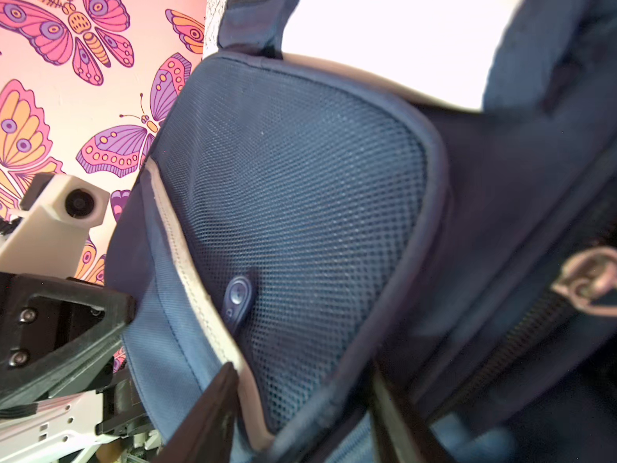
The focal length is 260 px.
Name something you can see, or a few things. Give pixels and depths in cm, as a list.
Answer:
- backpack [298,193]: 10.0 cm

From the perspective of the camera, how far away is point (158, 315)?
13.6 centimetres

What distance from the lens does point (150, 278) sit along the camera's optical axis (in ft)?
0.490

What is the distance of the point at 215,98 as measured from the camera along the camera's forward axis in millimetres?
162

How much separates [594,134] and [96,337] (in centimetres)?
21.1

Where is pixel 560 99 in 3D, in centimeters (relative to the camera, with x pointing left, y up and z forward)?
(-5.8, 2.8, 6.2)

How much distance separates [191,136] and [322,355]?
0.154 metres

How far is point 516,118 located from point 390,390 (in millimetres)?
73

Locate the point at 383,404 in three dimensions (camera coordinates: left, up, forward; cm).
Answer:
(-2.0, -4.3, 7.2)

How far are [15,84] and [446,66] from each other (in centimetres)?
68.3

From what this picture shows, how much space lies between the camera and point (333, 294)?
83 mm

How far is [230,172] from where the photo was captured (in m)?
0.134

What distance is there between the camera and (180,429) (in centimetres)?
6.3

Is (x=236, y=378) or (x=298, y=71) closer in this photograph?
(x=236, y=378)

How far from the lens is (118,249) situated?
0.179m

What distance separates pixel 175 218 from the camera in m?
0.154

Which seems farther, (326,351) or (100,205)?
(100,205)

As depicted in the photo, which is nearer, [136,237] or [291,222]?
[291,222]
